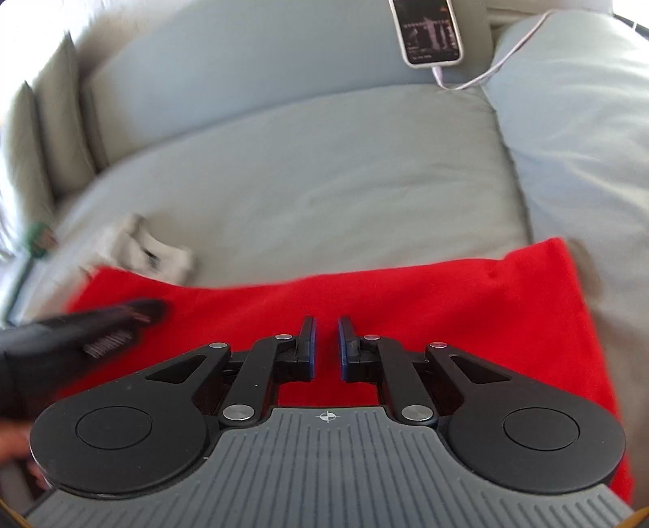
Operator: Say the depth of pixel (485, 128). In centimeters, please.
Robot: 28.1 centimeters.
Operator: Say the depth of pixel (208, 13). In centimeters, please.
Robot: 36.3 centimeters.
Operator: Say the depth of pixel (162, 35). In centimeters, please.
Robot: 39.8 centimeters.
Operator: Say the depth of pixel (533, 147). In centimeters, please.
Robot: 21.4 centimeters.
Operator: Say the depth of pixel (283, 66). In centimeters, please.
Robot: 39.5 centimeters.
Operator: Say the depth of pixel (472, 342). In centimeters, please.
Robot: 13.7 centimeters.
